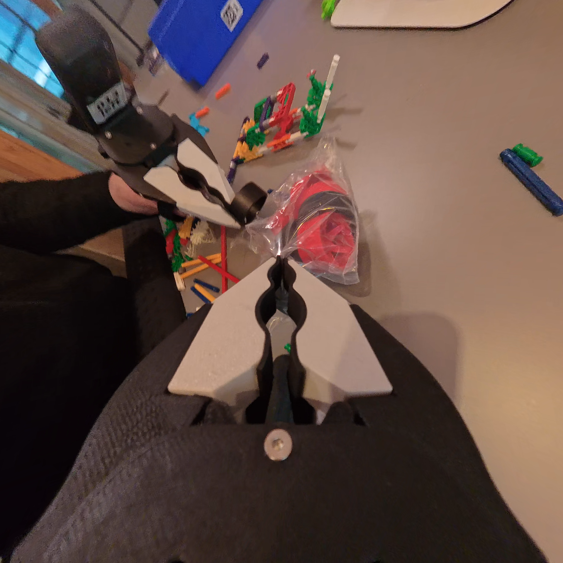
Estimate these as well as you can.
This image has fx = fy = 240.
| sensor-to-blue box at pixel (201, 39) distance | 0.473 m |
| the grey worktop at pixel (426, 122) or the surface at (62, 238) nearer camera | the grey worktop at pixel (426, 122) |
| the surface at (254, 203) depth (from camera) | 0.225 m |
